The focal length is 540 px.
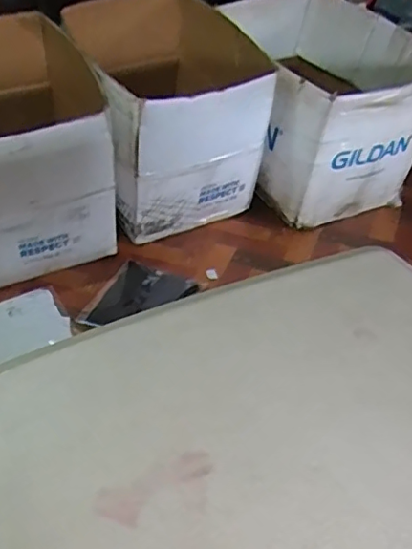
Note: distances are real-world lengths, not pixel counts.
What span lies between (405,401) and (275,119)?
1265 mm

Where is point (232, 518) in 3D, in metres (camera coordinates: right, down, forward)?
(0.019, 0.169, 0.358)

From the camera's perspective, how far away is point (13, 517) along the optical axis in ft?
1.130

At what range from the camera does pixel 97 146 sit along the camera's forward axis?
1.311 metres

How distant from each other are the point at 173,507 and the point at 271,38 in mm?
1848

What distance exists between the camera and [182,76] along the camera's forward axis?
189.2cm

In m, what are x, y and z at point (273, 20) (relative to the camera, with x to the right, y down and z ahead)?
(0.208, -0.802, 1.919)

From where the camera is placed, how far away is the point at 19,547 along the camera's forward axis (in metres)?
0.331

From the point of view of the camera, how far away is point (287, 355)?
459mm

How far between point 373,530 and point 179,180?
1.254 meters

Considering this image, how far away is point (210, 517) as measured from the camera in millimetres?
357

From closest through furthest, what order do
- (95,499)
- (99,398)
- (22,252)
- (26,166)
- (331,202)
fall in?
(95,499)
(99,398)
(26,166)
(22,252)
(331,202)

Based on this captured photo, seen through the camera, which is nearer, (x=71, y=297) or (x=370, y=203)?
(x=71, y=297)

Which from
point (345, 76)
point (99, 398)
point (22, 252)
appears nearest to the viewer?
point (99, 398)

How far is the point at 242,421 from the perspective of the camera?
0.411m

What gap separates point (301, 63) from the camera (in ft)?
6.562

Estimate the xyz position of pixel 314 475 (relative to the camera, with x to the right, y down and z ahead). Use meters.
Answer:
(0.079, 0.146, 0.386)

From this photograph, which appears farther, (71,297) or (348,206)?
(348,206)

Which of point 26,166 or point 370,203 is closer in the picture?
point 26,166

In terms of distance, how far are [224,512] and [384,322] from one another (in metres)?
0.239

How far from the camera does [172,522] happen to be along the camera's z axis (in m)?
0.350

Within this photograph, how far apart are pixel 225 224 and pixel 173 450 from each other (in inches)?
53.67

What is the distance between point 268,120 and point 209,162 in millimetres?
195
